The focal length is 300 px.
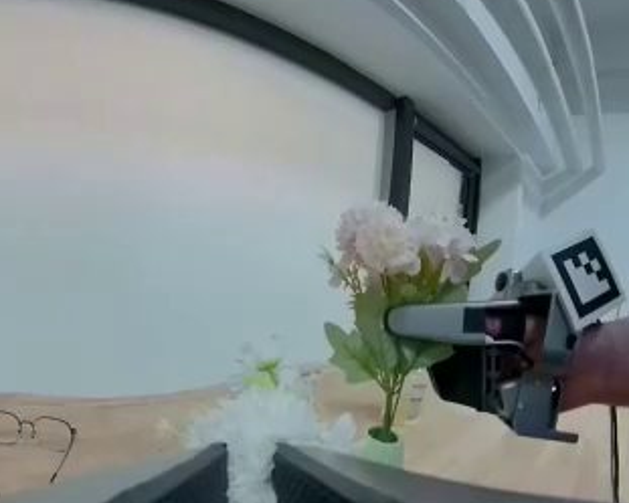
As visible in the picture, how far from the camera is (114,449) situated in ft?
0.955

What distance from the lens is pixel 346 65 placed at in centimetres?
115.7

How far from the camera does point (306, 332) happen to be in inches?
46.91

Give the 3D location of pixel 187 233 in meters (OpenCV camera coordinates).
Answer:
(-0.370, -0.061, 0.847)

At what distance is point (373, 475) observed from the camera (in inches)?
3.00

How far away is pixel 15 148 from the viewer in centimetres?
52.2

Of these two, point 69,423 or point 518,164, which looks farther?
point 518,164

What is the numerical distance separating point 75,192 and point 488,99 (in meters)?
1.767

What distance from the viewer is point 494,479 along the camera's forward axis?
0.366 m

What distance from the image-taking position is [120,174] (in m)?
0.711

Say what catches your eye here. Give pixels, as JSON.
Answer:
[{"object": "vase", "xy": [383, 445]}]

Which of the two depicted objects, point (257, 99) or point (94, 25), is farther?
point (257, 99)

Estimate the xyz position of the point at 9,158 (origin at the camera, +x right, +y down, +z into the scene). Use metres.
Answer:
(-0.725, -0.264, 0.514)

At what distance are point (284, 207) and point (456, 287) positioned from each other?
872 millimetres

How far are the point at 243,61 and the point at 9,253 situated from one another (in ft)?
3.011

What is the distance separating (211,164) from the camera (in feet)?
2.907

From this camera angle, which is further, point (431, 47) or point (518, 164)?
point (518, 164)

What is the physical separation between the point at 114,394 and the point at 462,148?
2.092m
